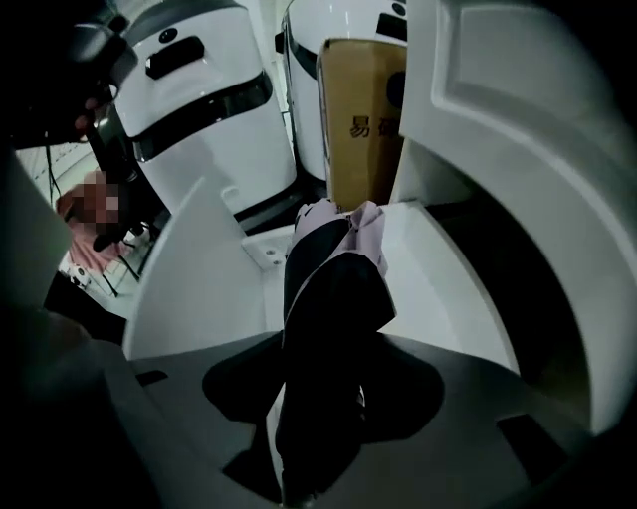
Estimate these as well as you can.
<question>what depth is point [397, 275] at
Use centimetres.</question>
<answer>24.8 centimetres</answer>
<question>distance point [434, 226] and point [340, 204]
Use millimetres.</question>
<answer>256 millimetres</answer>
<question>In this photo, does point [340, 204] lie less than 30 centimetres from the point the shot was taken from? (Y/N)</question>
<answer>N</answer>
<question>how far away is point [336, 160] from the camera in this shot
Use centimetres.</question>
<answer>30.1 centimetres</answer>
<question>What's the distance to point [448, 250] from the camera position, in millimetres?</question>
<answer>185 millimetres</answer>
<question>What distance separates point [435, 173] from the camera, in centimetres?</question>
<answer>20.5 centimetres</answer>
